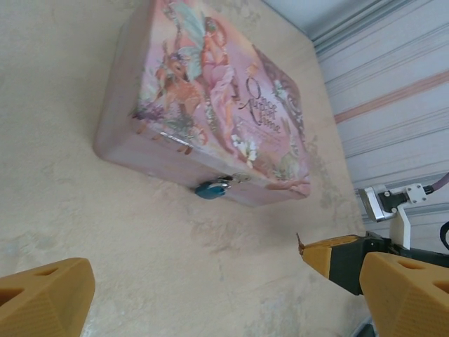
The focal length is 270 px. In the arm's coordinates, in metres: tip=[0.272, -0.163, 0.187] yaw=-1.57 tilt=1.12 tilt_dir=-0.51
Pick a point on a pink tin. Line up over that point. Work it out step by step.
Pink tin: at (200, 109)
Spot straight below the gripper: (61, 281)
Offset right in the image: about 0.053 m
Offset up in the image: about 0.140 m
Image right, in the arm's axes = (cos(yaw), sin(yaw)) = (cos(-1.57), sin(-1.57)) = (0.001, -1.000)
Image up, in the arm's axes = (-sin(yaw), cos(yaw)) = (1.000, 0.001)
Move = offset right * image right + offset up * image up = 0.053 * (0.001, -1.000) + 0.140 * (1.000, 0.001) = (0.140, -0.053) m
Target = tip + move = (0.272, -0.163) + (0.140, -0.053) = (0.412, -0.216) m
Length of the move = sqrt(0.140^2 + (-0.053)^2) = 0.150 m
Lined up before the move (within 0.02 m)? 0.150 >= 0.02, so no
